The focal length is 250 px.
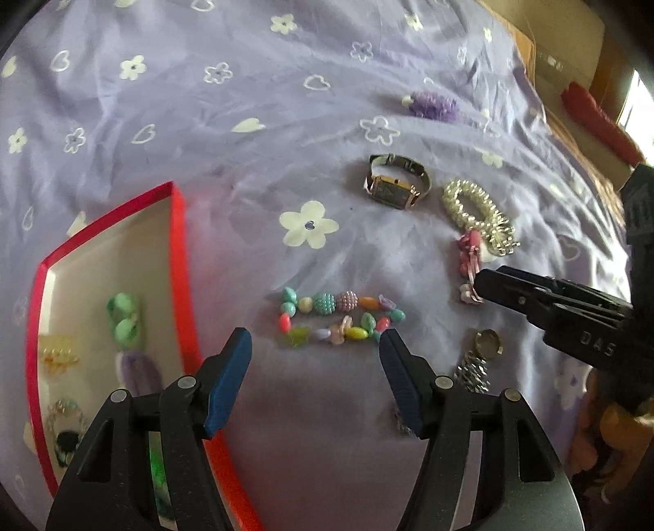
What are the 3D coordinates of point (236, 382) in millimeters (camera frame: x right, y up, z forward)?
(-32, -45, 89)

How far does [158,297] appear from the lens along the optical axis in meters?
0.156

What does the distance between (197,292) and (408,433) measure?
0.529 feet

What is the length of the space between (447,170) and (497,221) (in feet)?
0.238

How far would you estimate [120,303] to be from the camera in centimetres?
13.6

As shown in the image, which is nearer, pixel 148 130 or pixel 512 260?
pixel 512 260

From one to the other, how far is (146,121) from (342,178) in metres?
0.278

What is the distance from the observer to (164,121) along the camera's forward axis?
9.36 inches

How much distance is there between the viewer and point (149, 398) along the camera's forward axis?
6.7 cm

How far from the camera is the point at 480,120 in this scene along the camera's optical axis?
0.311 metres

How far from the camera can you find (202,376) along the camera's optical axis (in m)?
0.077

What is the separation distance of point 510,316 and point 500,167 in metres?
0.186

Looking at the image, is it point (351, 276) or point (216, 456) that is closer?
point (216, 456)

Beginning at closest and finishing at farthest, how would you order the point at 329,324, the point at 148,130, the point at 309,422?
the point at 309,422, the point at 329,324, the point at 148,130

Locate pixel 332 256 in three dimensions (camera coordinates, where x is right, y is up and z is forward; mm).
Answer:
(11, 8, 173)

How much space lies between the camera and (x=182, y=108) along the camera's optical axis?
0.813 ft

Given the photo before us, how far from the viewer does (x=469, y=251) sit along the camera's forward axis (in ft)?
0.555
